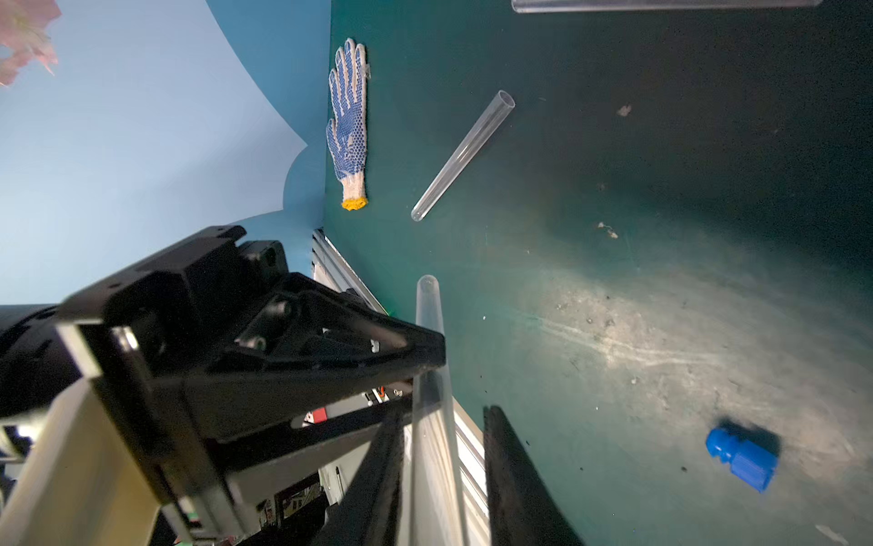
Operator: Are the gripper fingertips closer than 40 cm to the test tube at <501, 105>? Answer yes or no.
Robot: Yes.
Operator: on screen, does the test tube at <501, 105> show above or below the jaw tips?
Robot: Above.
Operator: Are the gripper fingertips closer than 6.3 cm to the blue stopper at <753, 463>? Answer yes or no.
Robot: No.
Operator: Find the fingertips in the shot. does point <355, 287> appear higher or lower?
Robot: Higher.
